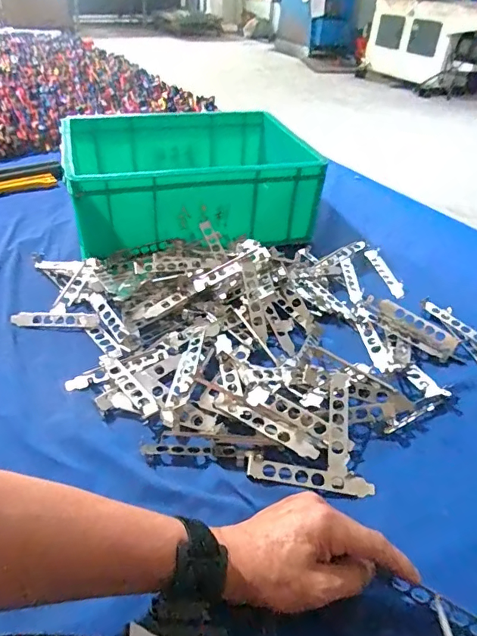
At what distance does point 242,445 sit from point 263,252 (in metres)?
0.293

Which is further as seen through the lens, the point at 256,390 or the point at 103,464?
the point at 256,390

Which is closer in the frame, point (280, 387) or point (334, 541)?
point (334, 541)

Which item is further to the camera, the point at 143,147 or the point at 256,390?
the point at 143,147

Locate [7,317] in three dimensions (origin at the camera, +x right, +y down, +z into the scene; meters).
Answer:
(-0.312, 0.000, 0.602)

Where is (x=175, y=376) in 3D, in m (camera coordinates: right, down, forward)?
(-0.073, 0.067, 0.517)

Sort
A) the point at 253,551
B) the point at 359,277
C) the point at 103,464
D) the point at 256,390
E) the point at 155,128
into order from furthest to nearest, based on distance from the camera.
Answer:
the point at 155,128 → the point at 359,277 → the point at 256,390 → the point at 103,464 → the point at 253,551

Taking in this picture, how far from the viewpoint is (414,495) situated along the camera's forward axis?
0.444 metres

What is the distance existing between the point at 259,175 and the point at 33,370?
1.439 feet

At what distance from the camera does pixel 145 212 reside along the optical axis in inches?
27.80

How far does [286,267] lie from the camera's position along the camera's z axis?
2.223 ft

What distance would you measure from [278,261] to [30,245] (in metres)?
0.432

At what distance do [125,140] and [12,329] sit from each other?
0.485 metres

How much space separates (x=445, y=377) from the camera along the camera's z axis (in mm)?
564

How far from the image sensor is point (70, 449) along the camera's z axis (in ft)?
1.460

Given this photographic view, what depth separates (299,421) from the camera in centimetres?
48.0

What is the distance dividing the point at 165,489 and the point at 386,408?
24.7 centimetres

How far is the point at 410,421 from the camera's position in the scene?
506mm

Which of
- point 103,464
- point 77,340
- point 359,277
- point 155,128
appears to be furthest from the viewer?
point 155,128

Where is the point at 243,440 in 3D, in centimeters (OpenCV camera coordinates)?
(0.4, 12.4, 45.8)

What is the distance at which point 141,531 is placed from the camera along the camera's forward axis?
0.290m

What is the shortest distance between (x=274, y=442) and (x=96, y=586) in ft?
0.713

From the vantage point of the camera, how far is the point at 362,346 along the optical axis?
61.5 centimetres
